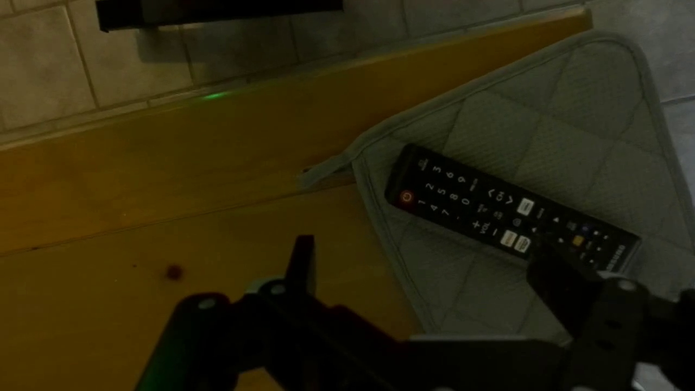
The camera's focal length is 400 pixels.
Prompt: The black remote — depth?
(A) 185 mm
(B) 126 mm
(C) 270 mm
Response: C

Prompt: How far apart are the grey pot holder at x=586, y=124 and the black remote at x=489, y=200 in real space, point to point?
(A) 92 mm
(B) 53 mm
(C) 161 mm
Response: A

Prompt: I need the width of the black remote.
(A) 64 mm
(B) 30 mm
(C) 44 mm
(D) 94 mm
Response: C

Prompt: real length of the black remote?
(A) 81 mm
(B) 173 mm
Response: B

